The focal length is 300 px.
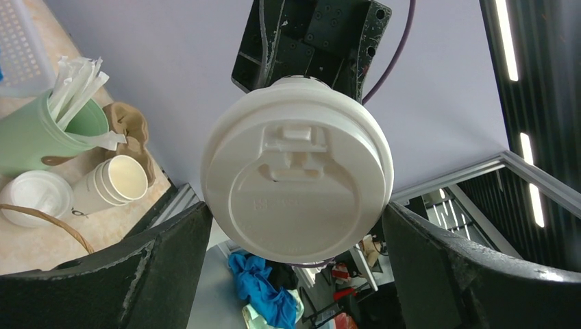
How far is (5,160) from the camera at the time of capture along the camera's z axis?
18.62 inches

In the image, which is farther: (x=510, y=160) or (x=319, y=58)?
(x=510, y=160)

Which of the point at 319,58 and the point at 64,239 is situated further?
the point at 64,239

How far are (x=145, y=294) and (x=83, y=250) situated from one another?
0.622 metres

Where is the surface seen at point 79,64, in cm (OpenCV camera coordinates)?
(-32.9, -15.2, 44.6)

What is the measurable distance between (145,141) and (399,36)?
2.232 ft

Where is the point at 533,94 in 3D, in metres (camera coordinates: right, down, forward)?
(2.155, -0.630, 2.648)

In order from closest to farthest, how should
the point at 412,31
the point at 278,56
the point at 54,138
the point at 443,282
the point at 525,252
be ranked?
the point at 443,282 < the point at 278,56 < the point at 54,138 < the point at 412,31 < the point at 525,252

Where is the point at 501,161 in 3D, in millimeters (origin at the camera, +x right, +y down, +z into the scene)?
(584, -9, 829)

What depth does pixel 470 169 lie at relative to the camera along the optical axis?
2.805 feet

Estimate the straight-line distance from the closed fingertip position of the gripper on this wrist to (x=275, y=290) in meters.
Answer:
0.981

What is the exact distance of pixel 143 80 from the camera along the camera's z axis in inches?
32.91

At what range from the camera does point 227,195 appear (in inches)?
4.94

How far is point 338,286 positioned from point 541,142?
2733 millimetres

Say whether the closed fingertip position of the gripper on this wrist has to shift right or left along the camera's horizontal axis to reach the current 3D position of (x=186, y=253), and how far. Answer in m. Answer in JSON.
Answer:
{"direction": "left", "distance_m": 0.042}

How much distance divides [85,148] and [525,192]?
418.2 centimetres

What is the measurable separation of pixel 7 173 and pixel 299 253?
0.596 meters

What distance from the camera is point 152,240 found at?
3.49 inches

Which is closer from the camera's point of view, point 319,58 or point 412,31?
point 319,58

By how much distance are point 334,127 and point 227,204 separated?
5.6cm

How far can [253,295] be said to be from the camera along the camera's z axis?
3.178 ft

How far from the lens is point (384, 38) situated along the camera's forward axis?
72.0 cm

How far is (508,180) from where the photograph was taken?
363.8 cm

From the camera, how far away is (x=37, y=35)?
0.528 meters

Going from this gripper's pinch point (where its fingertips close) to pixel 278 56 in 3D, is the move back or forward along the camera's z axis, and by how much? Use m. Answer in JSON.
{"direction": "forward", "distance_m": 0.107}

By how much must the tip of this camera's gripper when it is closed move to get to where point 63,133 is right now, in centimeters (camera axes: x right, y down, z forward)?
(-35.5, -6.6, 29.8)

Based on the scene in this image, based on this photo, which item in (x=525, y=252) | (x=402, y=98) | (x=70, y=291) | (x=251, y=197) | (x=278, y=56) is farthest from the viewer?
(x=525, y=252)
